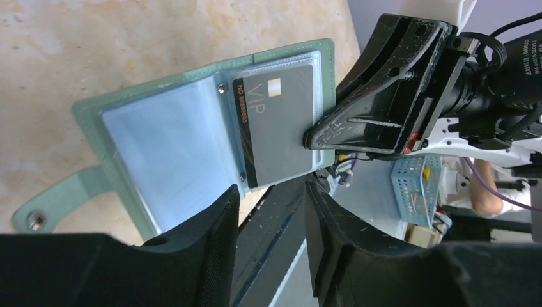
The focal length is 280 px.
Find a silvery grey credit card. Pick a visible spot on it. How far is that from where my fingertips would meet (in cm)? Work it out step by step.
Where the fingertips would meet: pixel (275, 189), depth ≈ 14.9 cm
Silvery grey credit card: pixel (273, 93), depth ≈ 17.5 cm
Ahead = object depth - fingertip depth = 17.5 - 14.9 = 2.6 cm
Right of the fingertips ≈ -0.1 cm
Down from the fingertips ≈ -5.7 cm
Distance = √(ahead² + right² + down²) = √(2.6² + (-0.1)² + (-5.7)²) = 6.3 cm
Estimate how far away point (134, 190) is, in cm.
15.3
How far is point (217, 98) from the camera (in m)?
0.165
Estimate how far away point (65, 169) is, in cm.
20.1
